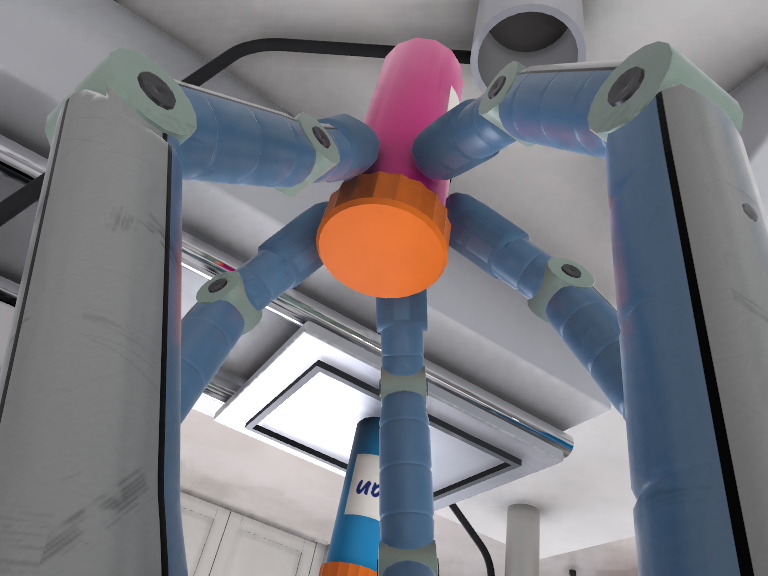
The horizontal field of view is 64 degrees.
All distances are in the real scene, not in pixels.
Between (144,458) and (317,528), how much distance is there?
11.408 ft

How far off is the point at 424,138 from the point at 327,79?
190 mm

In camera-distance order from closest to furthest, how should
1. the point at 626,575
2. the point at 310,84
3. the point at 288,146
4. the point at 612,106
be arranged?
the point at 612,106
the point at 288,146
the point at 310,84
the point at 626,575

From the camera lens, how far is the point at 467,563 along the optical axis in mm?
3268

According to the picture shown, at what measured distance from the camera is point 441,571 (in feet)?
11.306

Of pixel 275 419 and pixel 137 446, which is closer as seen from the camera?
pixel 137 446

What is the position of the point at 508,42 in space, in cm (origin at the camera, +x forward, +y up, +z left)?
(29.0, 11.7, -5.9)

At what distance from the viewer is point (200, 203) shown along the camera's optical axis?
0.294 metres

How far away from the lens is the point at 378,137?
0.168 metres

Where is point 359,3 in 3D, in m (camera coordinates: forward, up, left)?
(0.289, 0.135, 0.012)

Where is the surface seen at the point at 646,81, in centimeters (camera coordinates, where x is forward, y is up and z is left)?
(7.6, 2.6, -3.3)

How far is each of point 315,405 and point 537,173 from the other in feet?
0.615

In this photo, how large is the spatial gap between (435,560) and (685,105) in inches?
4.45

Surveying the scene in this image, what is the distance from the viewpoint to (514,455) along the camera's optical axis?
1.215ft

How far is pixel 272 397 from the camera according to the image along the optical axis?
36.8cm

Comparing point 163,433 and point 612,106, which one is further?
point 612,106

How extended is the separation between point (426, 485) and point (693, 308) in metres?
0.113

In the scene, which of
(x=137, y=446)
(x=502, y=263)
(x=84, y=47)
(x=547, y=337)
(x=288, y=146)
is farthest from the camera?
(x=547, y=337)

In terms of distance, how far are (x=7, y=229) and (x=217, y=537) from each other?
3181 millimetres

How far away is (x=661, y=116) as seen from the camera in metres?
0.071

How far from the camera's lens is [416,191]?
149mm

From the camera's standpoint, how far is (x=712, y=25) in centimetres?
26.9

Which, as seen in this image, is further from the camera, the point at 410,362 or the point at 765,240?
the point at 410,362
